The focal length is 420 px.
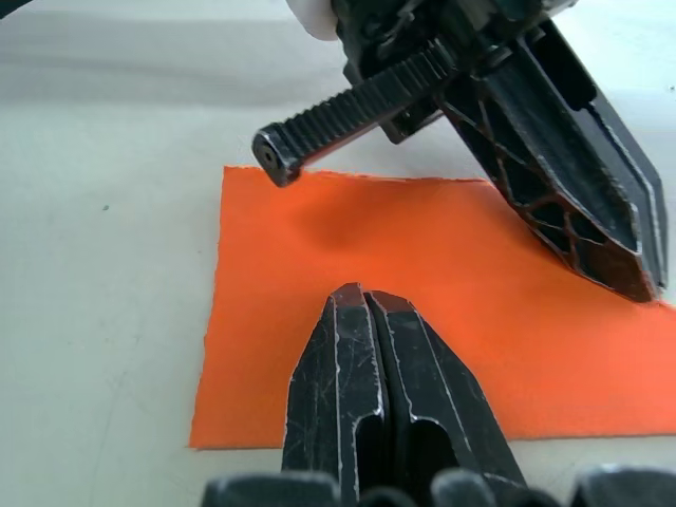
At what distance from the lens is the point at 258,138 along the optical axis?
0.096 metres

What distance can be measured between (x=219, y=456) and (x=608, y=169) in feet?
0.364

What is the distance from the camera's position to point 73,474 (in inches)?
3.52

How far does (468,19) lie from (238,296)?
0.299 ft

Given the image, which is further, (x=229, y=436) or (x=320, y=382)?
(x=229, y=436)

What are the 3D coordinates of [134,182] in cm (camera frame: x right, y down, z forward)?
(-7.1, -2.4, 14.3)

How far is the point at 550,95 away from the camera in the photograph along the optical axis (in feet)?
0.318

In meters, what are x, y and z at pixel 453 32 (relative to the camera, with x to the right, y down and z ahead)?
(0.029, -0.054, 0.102)

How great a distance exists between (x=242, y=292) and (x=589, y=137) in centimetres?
9.6

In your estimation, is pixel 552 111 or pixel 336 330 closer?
pixel 336 330

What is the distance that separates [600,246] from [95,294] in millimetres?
138

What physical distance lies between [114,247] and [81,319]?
25 mm

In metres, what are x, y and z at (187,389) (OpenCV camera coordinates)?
(-0.037, 0.034, 0.101)

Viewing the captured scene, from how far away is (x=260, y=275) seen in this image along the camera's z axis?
0.388ft

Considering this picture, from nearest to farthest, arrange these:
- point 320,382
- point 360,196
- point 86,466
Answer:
point 320,382 < point 86,466 < point 360,196

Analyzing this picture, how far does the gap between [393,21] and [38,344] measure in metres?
0.126

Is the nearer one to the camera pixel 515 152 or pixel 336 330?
pixel 336 330

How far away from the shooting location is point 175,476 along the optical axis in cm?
8.9

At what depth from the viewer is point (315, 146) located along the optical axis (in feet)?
0.316

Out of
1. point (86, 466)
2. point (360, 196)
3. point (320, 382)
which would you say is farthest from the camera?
point (360, 196)

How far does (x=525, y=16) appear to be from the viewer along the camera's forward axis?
3.57 inches

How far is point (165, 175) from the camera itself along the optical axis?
145 millimetres

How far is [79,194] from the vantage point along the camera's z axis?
0.457 feet
